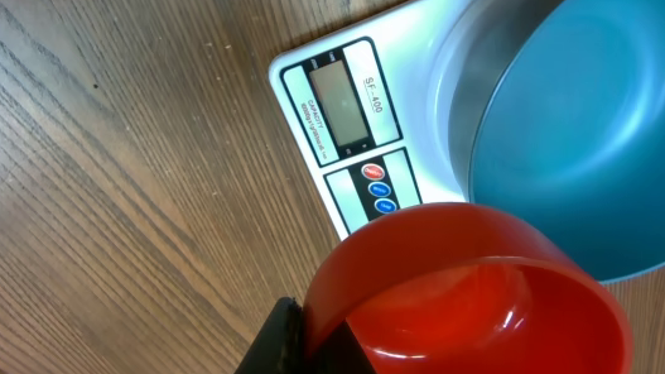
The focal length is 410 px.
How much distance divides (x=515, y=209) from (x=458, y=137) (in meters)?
0.09

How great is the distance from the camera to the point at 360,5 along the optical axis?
23.6 cm

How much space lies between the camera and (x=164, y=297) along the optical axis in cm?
31.1

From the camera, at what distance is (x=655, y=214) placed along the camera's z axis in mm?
239

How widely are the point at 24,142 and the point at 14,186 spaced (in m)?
0.03

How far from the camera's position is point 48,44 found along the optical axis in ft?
0.70

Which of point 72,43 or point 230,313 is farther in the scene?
point 230,313

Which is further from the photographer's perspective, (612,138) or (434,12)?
(612,138)

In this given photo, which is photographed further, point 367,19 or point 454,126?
point 367,19

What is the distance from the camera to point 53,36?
0.21 meters

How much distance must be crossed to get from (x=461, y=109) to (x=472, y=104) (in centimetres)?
1.4

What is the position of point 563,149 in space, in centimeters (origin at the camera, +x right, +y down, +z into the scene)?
(14.3, -2.3, 25.9)

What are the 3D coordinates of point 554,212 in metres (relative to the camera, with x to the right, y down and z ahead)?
(0.138, 0.016, 0.261)

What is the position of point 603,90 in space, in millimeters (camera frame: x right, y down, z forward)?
(157, -56, 242)

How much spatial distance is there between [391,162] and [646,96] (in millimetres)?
149

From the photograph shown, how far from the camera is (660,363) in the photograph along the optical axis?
0.48 metres

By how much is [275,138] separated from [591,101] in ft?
0.63

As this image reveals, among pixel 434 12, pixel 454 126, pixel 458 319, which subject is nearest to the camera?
pixel 458 319

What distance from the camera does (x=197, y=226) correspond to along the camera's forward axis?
0.940 ft

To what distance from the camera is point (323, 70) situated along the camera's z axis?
23.2cm

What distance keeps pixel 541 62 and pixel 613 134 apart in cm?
6.9

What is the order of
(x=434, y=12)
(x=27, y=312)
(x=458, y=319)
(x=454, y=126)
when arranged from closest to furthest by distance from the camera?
(x=458, y=319), (x=454, y=126), (x=434, y=12), (x=27, y=312)

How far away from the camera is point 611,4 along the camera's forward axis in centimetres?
21.4
